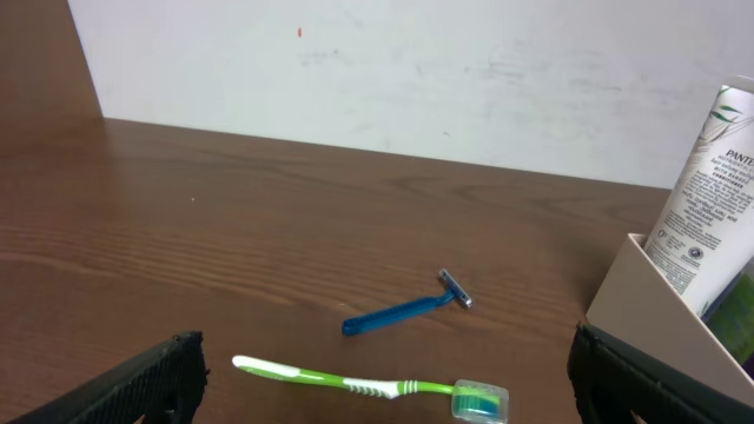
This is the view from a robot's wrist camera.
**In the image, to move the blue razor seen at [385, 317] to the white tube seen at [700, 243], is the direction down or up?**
up

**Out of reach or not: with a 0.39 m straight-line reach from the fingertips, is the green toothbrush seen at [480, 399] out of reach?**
no

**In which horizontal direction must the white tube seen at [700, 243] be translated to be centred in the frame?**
left

